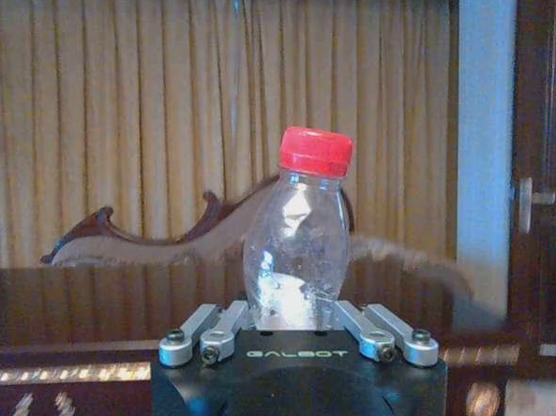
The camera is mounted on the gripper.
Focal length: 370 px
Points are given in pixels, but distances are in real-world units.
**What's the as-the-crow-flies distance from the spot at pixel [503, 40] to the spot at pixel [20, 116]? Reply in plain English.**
Roughly 2.90 m.

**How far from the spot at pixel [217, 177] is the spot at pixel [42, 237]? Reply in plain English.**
About 1.26 m apart.

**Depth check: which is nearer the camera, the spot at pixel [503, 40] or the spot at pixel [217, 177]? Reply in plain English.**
That would be the spot at pixel [503, 40].

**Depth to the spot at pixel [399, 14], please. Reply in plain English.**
2.66 m, roughly.

